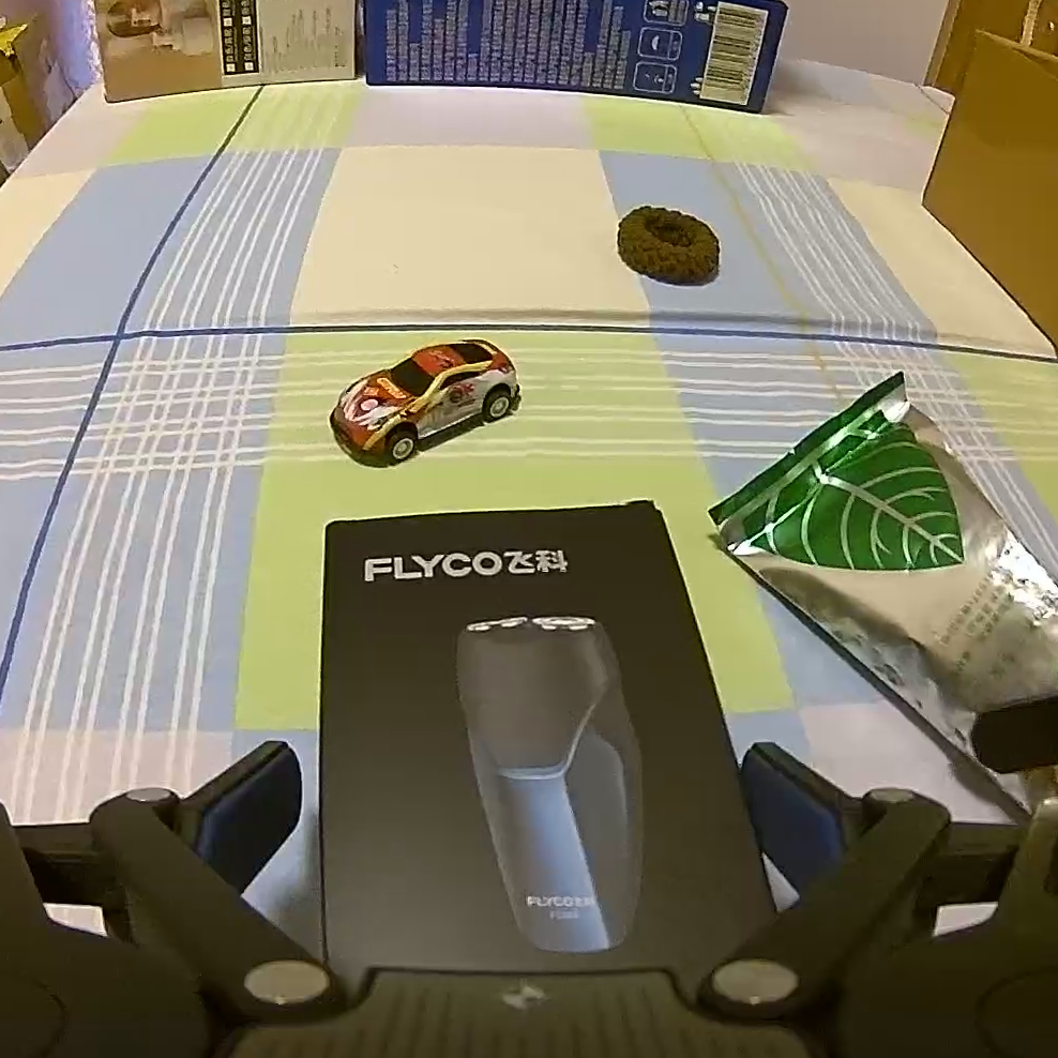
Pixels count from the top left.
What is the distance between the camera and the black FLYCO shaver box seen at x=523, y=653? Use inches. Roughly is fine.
~6 in
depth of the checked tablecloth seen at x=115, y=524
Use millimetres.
~227 mm
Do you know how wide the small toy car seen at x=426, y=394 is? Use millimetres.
~29 mm
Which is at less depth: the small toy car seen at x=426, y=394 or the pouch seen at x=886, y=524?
the pouch
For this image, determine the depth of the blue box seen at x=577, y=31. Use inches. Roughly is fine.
~17 in
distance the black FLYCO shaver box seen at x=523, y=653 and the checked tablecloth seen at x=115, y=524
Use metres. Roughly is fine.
~0.15 m
